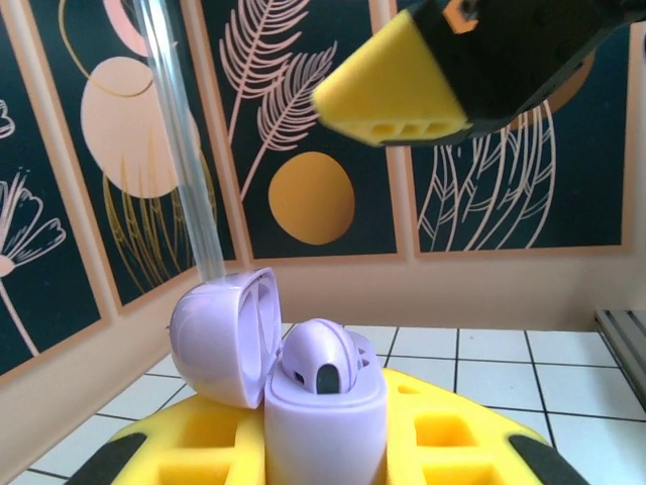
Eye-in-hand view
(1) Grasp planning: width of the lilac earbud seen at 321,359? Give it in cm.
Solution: around 1.3 centimeters
